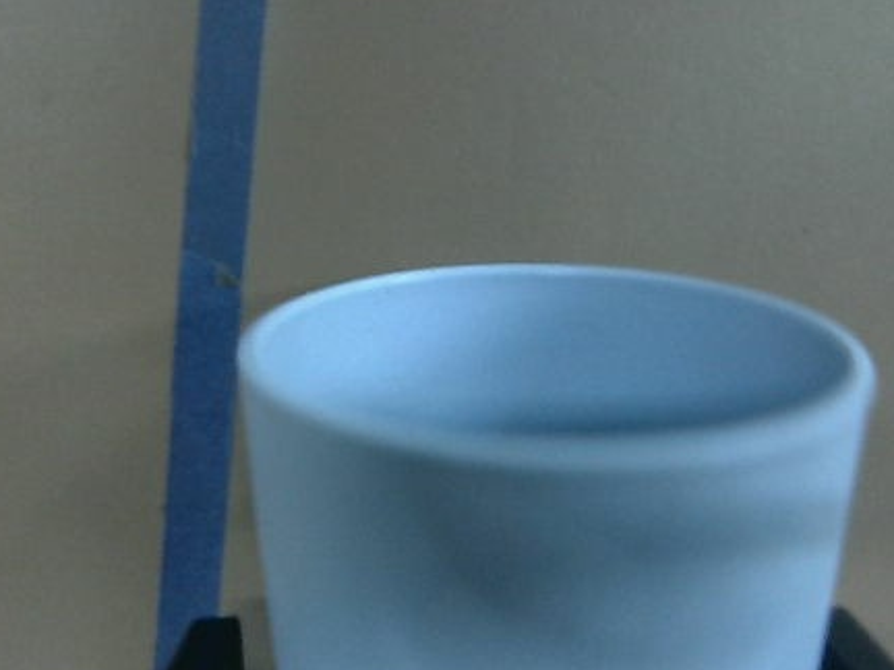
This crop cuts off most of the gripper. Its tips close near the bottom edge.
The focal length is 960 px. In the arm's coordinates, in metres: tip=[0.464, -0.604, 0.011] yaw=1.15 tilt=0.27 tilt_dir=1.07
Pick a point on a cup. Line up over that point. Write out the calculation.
Cup: at (555, 486)
Spot straight below the gripper: (514, 640)
Error right in the picture ~ -0.003 m
Error up in the picture ~ 0.035 m
Picture right, in the arm's axes = (cos(yaw), sin(yaw)) = (cos(1.15), sin(1.15)) = (0.408, 0.913)
Picture up, in the arm's axes = (-sin(yaw), cos(yaw)) = (-0.913, 0.408)
Move = error right * picture right + error up * picture up = -0.003 * (0.408, 0.913) + 0.035 * (-0.913, 0.408) = (-0.033, 0.012) m
Goal = tip + move = (0.464, -0.604) + (-0.033, 0.012) = (0.431, -0.592) m
Distance to move = sqrt((-0.033)**2 + 0.012**2) = 0.035 m
Lined up to begin with (within 0.02 m)? 0.035 >= 0.02, so no
